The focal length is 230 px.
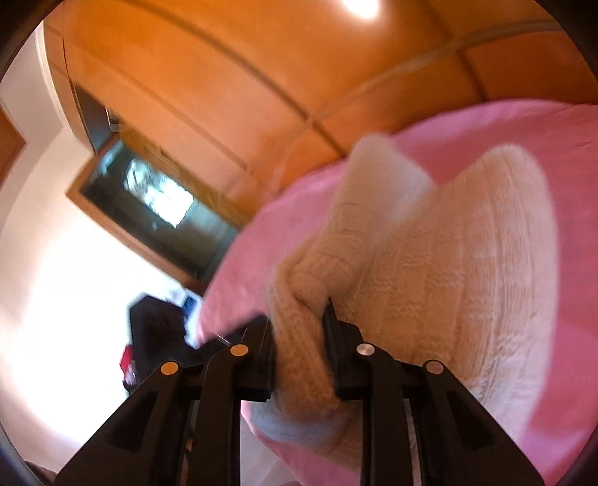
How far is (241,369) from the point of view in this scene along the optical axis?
7.2 cm

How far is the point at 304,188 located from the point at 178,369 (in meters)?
0.578

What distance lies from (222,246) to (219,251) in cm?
9.3

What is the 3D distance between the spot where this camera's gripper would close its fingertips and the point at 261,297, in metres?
0.355

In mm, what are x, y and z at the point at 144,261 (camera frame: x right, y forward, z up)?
(-1666, 2090, -119)

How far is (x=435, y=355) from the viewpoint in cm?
12.3

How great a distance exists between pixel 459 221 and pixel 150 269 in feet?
8.621

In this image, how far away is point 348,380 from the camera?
0.218 feet

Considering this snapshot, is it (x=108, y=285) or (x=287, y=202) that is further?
(x=108, y=285)

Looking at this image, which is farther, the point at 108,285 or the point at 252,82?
the point at 108,285

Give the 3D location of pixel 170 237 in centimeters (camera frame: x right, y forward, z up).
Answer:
(-173.2, 279.7, 17.0)

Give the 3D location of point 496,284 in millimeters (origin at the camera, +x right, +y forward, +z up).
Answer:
(148, 124, -25)

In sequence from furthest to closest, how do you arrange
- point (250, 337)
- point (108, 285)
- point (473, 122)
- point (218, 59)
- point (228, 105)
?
point (108, 285), point (228, 105), point (218, 59), point (473, 122), point (250, 337)

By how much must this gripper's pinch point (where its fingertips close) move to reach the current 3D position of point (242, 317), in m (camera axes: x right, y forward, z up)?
(-0.123, 0.350, -0.109)

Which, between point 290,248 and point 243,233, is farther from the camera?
point 243,233

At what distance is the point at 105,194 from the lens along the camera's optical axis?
2.205 meters

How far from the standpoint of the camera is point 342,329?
0.090 metres

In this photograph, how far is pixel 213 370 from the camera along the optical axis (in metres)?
0.066

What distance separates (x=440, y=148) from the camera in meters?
0.292

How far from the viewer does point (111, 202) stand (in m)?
2.270

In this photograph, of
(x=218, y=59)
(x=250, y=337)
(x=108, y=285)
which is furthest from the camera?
(x=108, y=285)

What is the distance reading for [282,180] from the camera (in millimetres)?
753

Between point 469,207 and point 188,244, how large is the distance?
322.4 cm

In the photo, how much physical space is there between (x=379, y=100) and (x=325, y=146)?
0.675ft

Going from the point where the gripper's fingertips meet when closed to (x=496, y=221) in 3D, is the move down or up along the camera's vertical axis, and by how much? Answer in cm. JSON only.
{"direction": "up", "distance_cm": 6.2}

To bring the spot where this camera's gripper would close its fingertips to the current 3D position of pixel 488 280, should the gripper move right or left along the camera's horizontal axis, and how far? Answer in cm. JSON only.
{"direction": "right", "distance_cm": 14.3}

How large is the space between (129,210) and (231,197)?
2423 millimetres
